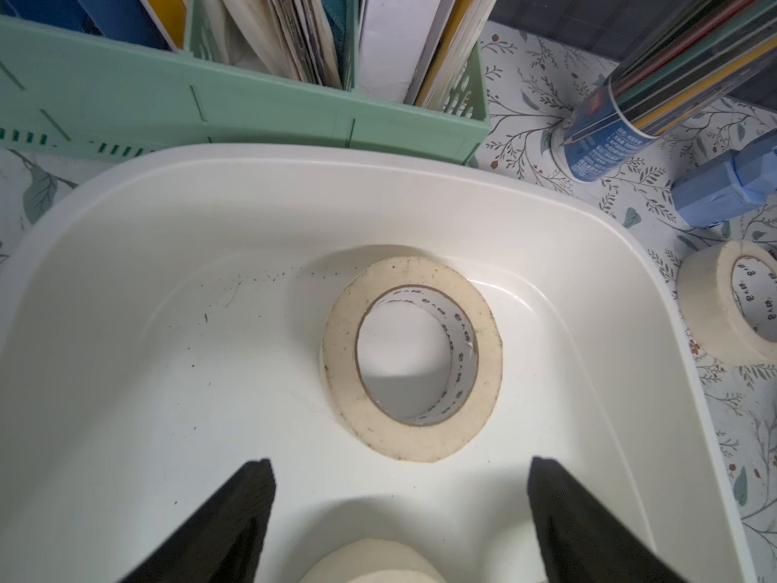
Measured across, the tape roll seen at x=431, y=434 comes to 113 mm.
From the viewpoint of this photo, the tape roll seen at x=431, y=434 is 191 mm away.
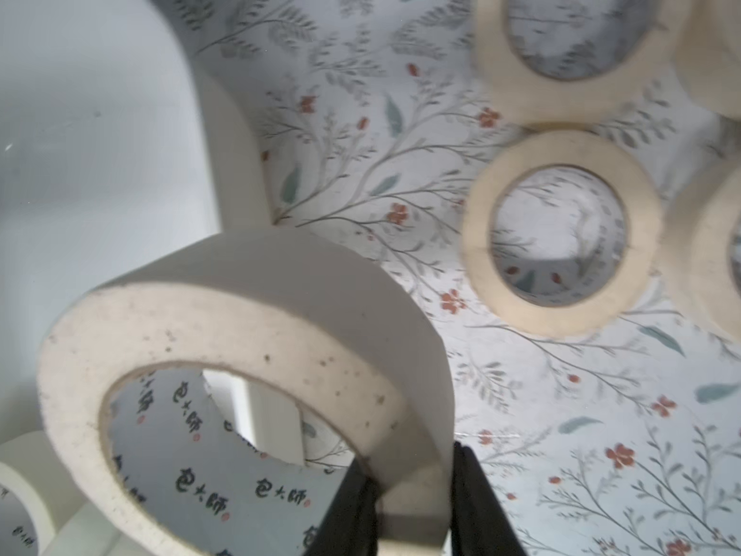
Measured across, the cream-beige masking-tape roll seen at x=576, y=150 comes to 113 mm.
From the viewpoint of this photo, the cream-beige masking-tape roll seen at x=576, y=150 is 189 mm away.
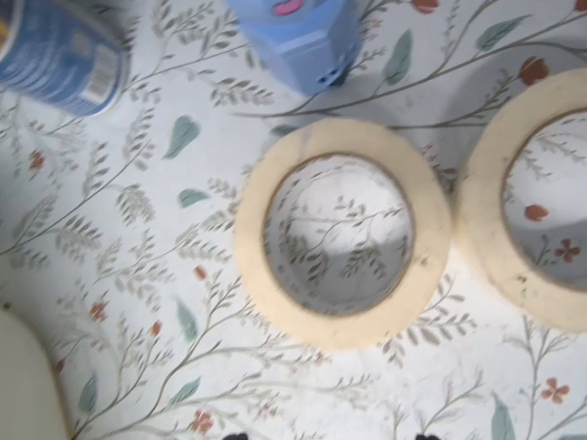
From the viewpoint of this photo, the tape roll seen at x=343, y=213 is 217 mm away.
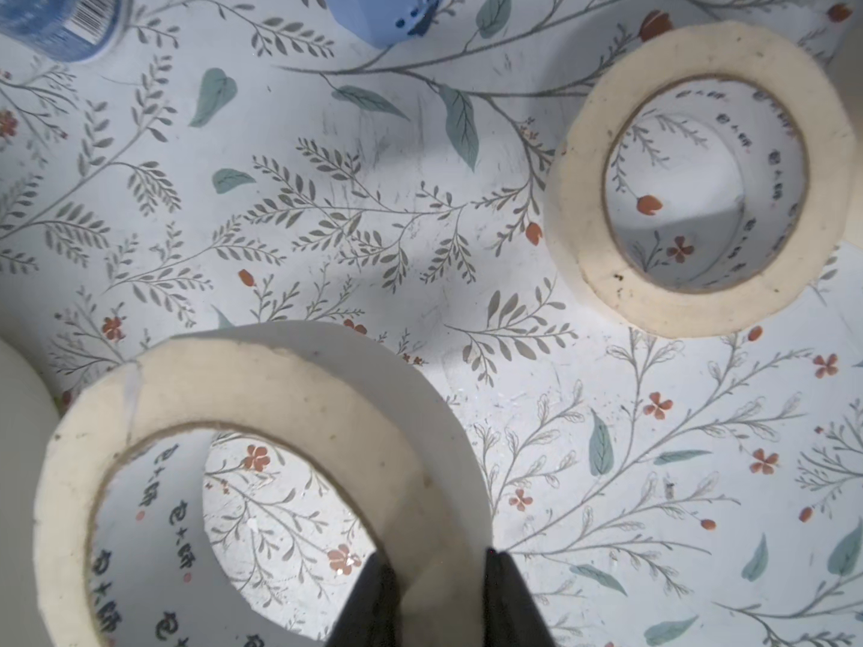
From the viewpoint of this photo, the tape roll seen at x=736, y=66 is 162 mm away.
